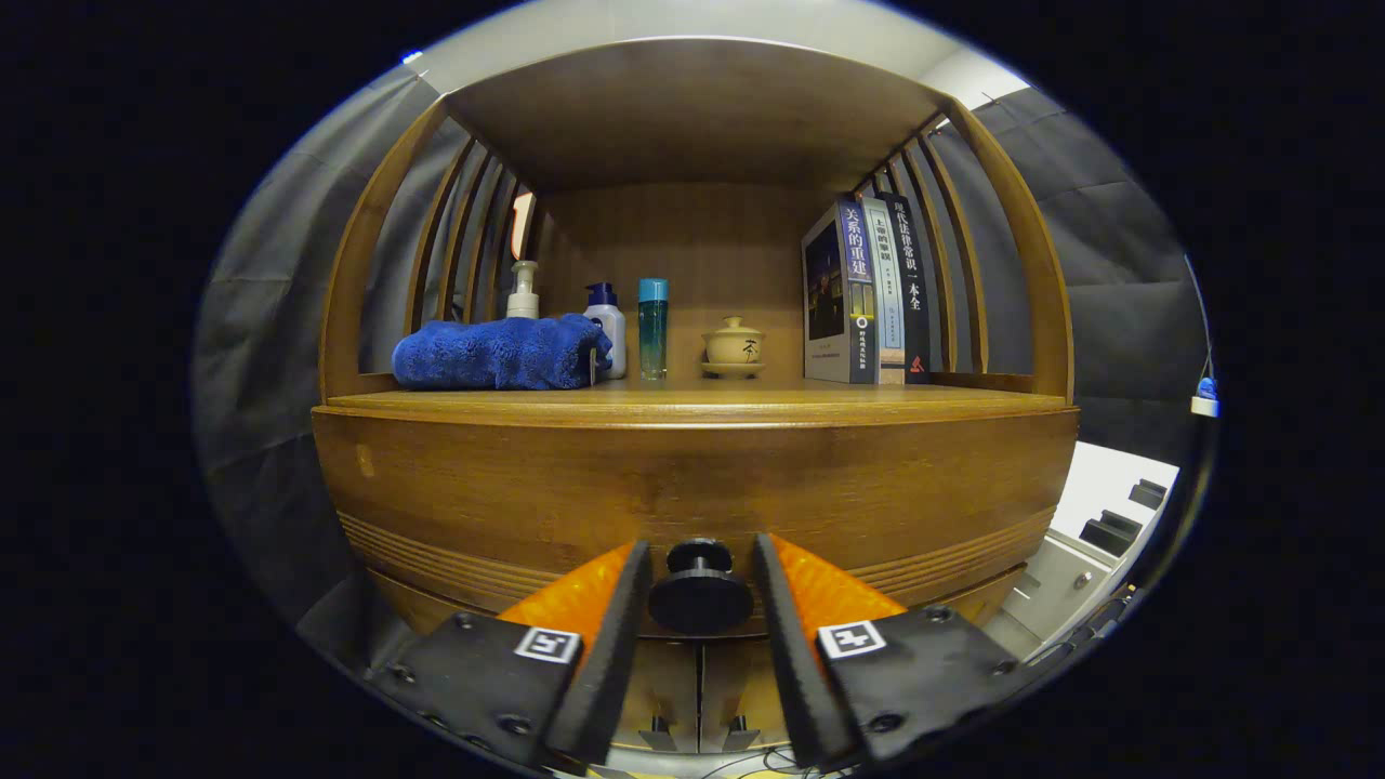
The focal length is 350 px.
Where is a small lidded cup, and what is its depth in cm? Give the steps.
Location: (734, 346)
Endpoints: (703, 346), (760, 348)
Apparent size = √((760 - 703)² + (348 - 346)²) = 57 px
True size ≈ 7.7 cm
Distance from the camera = focal length × true size / apparent size = 350 × 7.7 / 57 = 47.3 cm
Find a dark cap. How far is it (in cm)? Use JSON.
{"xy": [601, 294], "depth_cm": 46.8}
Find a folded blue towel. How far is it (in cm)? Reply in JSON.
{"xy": [498, 352], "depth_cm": 24.0}
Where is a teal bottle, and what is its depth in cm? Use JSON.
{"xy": [651, 327], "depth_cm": 47.2}
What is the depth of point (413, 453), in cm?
14.4
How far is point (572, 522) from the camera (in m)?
0.147
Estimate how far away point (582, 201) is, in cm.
50.4
